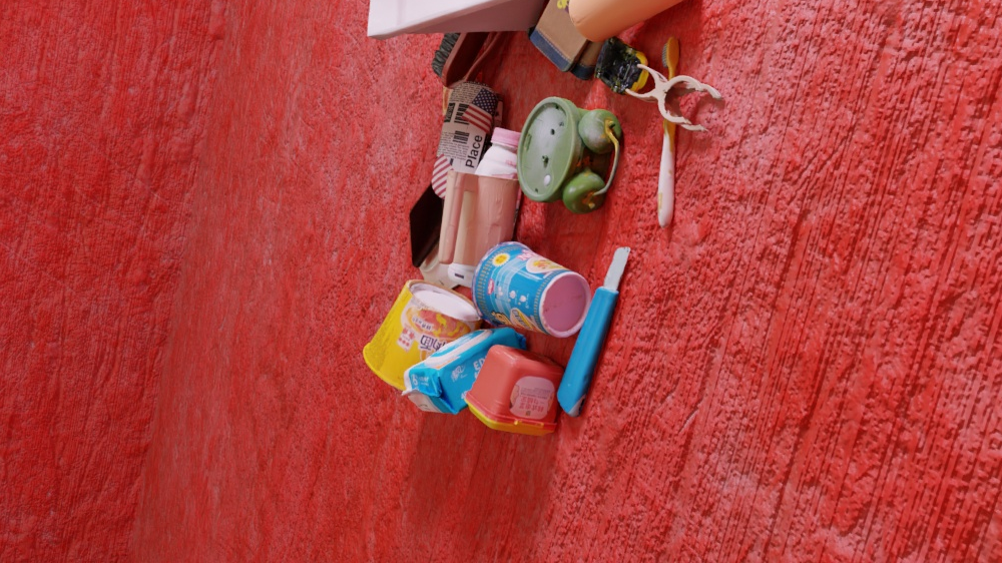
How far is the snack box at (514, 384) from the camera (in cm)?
100.2
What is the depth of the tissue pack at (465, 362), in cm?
107.4
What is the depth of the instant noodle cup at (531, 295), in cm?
100.0
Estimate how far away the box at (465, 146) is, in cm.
118.6
